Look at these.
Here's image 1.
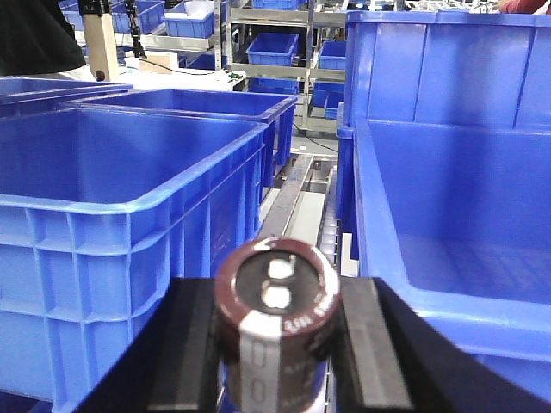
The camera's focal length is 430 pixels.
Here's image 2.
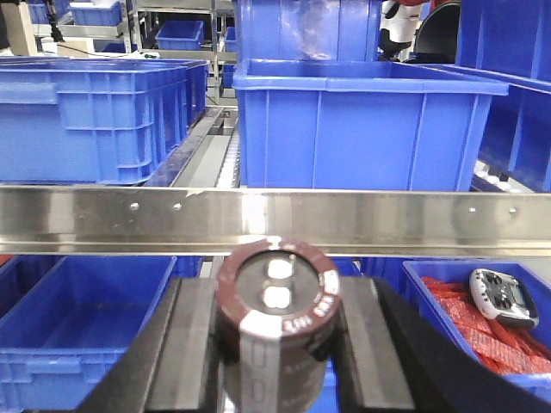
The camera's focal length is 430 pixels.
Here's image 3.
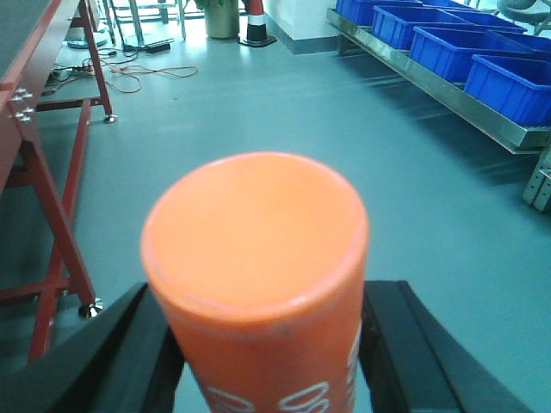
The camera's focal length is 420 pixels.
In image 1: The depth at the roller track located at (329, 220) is seventy-six centimetres.
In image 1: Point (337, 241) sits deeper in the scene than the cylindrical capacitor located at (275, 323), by fifty-nine centimetres.
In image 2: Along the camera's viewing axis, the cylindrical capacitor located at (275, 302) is nine centimetres out.
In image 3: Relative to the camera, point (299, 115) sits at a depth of two hundred sixty-seven centimetres.
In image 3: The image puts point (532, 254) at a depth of one hundred sixty-one centimetres.
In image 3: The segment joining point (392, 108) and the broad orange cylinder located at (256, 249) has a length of two hundred eighty centimetres.
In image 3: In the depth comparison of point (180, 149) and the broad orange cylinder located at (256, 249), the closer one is the broad orange cylinder located at (256, 249).
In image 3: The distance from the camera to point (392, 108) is two hundred seventy-one centimetres.
